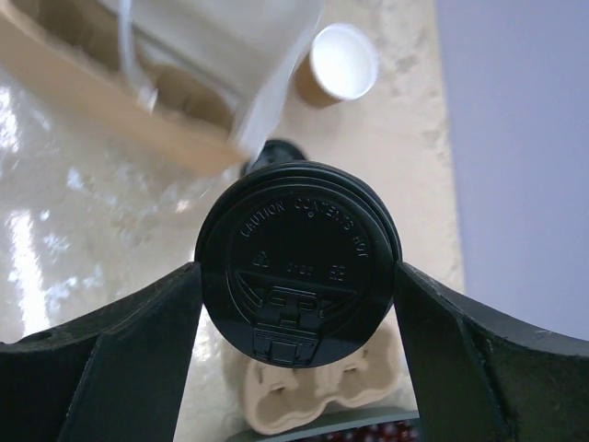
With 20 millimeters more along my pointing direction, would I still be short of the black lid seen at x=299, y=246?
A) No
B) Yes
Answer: A
